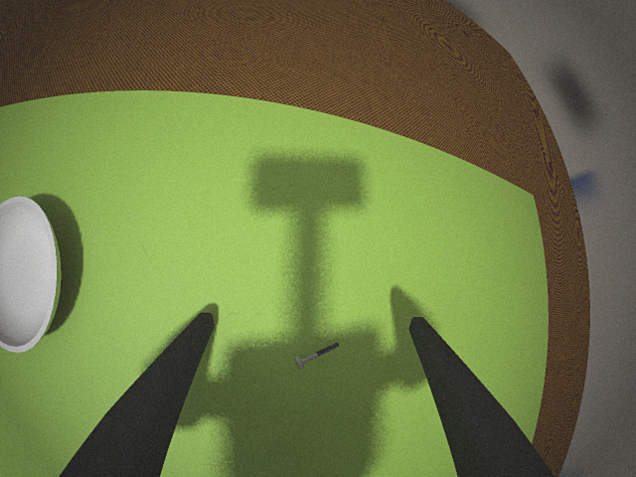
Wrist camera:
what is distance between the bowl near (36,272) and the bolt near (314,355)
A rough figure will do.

0.16 metres.

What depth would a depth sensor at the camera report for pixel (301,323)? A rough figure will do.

0.13 metres.

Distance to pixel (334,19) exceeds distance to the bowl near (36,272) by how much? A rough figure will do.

1.11 metres.

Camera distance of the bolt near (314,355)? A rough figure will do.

0.12 metres.

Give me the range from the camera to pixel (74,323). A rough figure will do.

0.08 metres.

